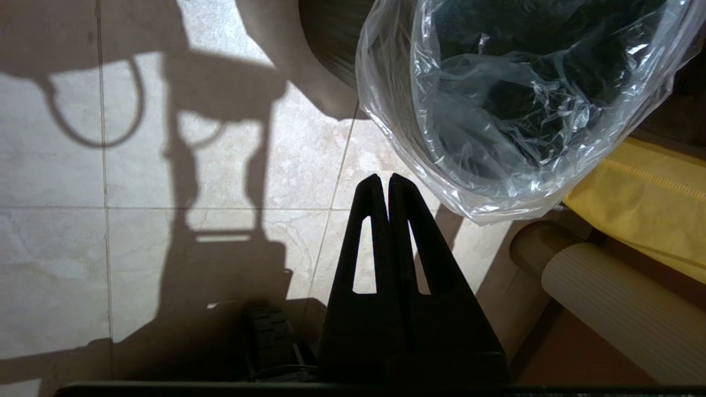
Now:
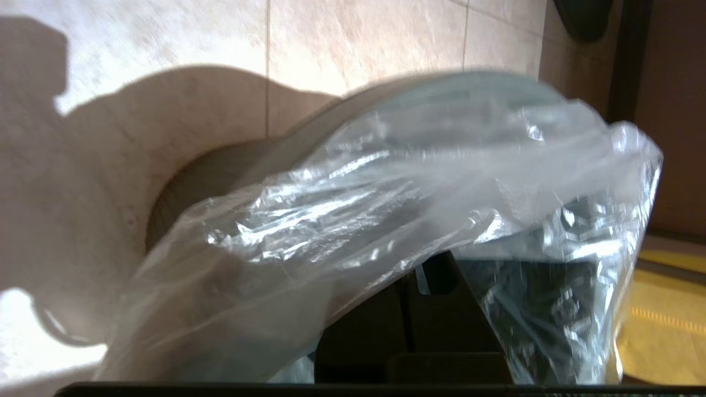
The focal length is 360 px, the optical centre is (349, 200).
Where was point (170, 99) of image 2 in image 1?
out of view
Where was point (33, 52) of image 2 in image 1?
out of view
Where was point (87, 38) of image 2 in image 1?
out of view
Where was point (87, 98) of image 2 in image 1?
out of view
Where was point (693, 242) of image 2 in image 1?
out of view
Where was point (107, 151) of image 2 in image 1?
out of view
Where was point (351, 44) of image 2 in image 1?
out of view
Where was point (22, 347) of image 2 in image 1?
[211, 32]
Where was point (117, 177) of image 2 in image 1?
out of view
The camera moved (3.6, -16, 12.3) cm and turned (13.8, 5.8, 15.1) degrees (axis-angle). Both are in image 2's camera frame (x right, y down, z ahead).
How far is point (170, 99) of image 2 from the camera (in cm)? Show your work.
Same point in image 1: out of view, so can't triangulate
Estimated depth ≈ 32.5 cm
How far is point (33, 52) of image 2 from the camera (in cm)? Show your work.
Same point in image 1: out of view, so can't triangulate
Estimated depth ≈ 27.1 cm
